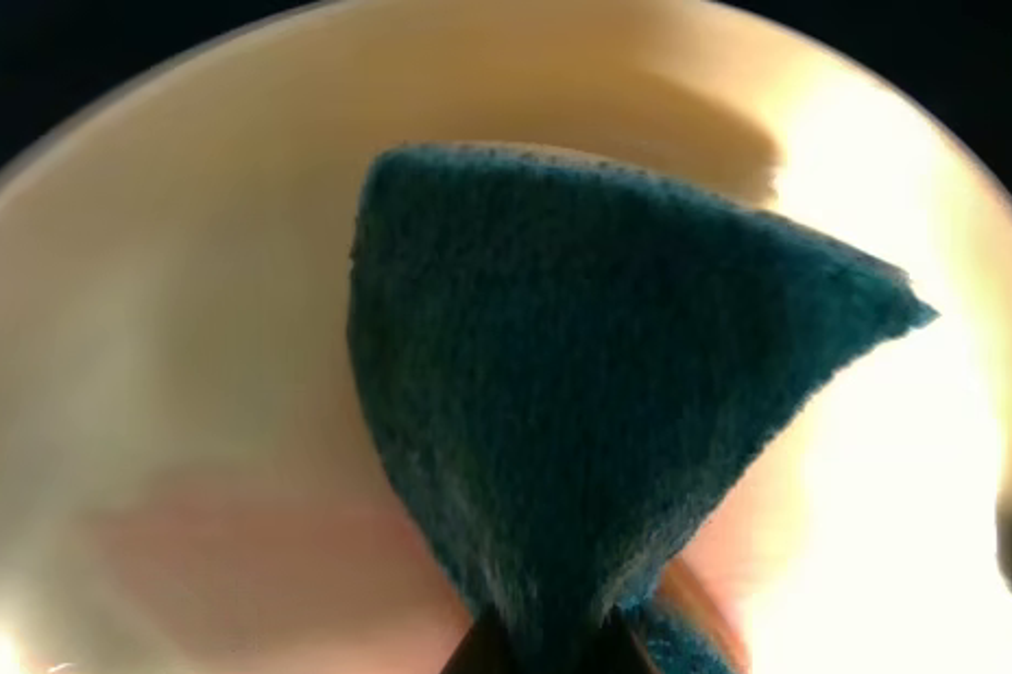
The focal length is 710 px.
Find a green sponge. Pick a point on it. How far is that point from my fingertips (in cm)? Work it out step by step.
Where the fingertips would meet: pixel (542, 644), depth: about 9.5 cm
Green sponge: pixel (609, 319), depth: about 8.1 cm
Ahead = object depth - fingertip depth = 8.1 - 9.5 = -1.4 cm
Right of the fingertips: about 0.8 cm
Down from the fingertips: about -4.2 cm
Straight-line distance = sqrt(ahead^2 + right^2 + down^2) = sqrt((-1.4)^2 + 0.8^2 + (-4.2)^2) = 4.5 cm
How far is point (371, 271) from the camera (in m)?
0.087
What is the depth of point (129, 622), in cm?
9.7
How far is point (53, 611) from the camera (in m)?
0.093
